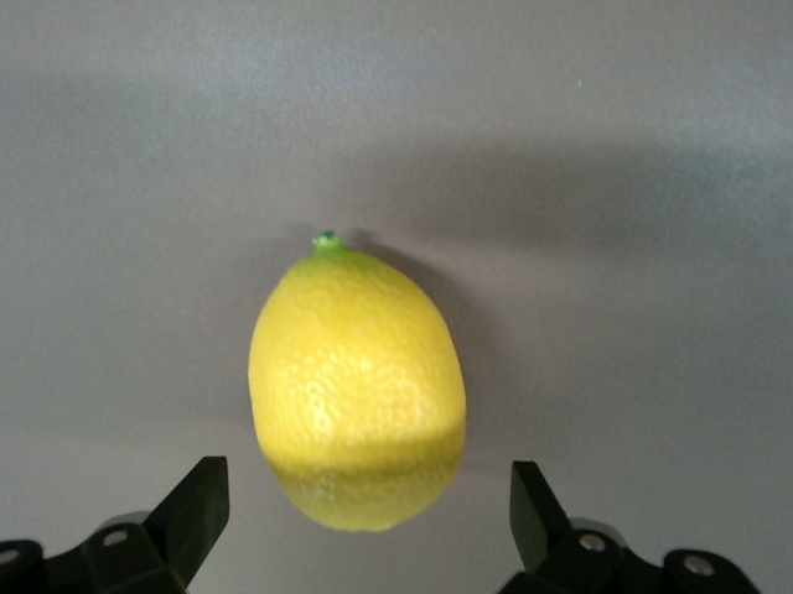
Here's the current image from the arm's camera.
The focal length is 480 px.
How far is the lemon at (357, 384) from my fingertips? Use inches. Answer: That's about 2.3 in.
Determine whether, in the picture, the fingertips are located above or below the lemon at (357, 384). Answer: In the picture, the fingertips are below the lemon at (357, 384).
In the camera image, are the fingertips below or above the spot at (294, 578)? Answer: In the camera image, the fingertips are above the spot at (294, 578).
